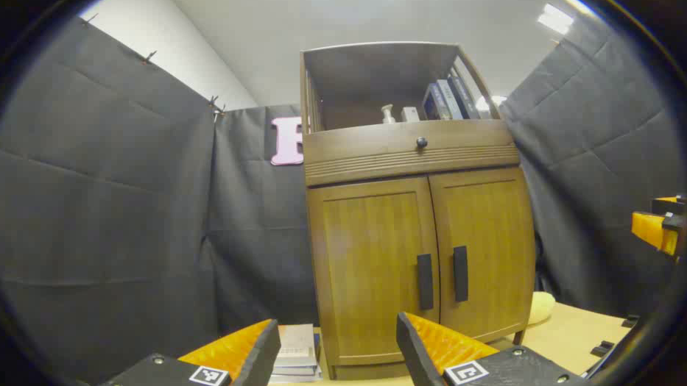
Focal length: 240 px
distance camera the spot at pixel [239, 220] Approximately 81.8 cm.
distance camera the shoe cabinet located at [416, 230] Approximately 41.3 cm.
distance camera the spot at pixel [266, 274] Approximately 79.3 cm.
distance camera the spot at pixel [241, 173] Approximately 85.0 cm.
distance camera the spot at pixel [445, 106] Approximately 54.2 cm.
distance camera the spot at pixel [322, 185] Approximately 43.3 cm.
